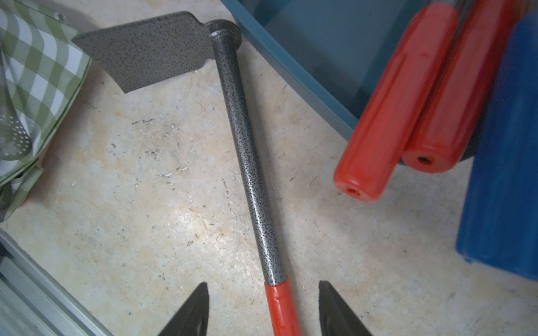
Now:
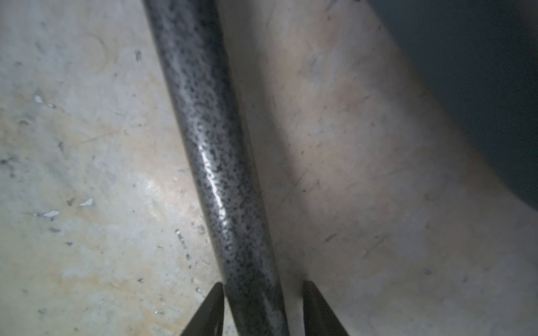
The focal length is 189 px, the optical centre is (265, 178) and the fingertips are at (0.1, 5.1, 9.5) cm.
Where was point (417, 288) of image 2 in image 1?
[335, 202]
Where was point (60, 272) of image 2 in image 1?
[167, 204]
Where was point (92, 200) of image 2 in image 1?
[187, 167]
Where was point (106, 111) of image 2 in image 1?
[198, 129]
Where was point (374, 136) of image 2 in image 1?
[305, 133]
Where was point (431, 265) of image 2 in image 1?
[340, 190]
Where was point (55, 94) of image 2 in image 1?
[179, 124]
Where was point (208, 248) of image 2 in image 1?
[237, 187]
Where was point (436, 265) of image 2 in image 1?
[342, 189]
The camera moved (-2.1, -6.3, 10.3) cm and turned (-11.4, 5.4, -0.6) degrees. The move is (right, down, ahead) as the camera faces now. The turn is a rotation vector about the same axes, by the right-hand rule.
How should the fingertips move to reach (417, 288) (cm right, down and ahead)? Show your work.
In image 1: (335, 202)
Lens distortion: small
With the camera's turn undone = (335, 202) rotated by (11.4, -5.4, 0.6) degrees = (315, 165)
Parallax in y = 165 − 288 = -123 px
Pixels from centre = 165 − 178 = -13 px
Depth = (focal length × move down − pixels from centre × move ahead) ÷ parallax = (189 × (-6.3) − (-13) × 10.3) ÷ (-123) = (-1190.7 − (-133.9)) ÷ (-123) = -1056.8 ÷ (-123) = 8.6 cm
Right of the camera ≈ 7.0 cm
Down from the camera ≈ 4.7 cm
Offset = (right, down, depth) − fingertips = (7.0, 4.7, 8.6) − (0.1, 5.1, 9.5) = (6.9, -0.4, -0.9) cm
Between the fingers? no
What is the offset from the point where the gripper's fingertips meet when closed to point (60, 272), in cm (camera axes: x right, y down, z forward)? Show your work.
In image 1: (167, 204)
Lens distortion: small
With the camera's turn undone = (167, 204) rotated by (11.4, -5.4, 0.6) degrees = (144, 165)
Parallax in y = 165 − 272 = -107 px
Pixels from centre = 165 − 178 = -13 px
Depth = (focal length × move down − pixels from centre × move ahead) ÷ parallax = (189 × (-6.3) − (-13) × 10.3) ÷ (-107) = (-1190.7 − (-133.9)) ÷ (-107) = -1056.8 ÷ (-107) = 9.9 cm
Right of the camera ≈ -10.8 cm
Down from the camera ≈ 4.6 cm
Offset = (right, down, depth) − fingertips = (-10.8, 4.6, 9.9) − (0.1, 5.1, 9.5) = (-10.9, -0.5, 0.4) cm
Between the fingers? no
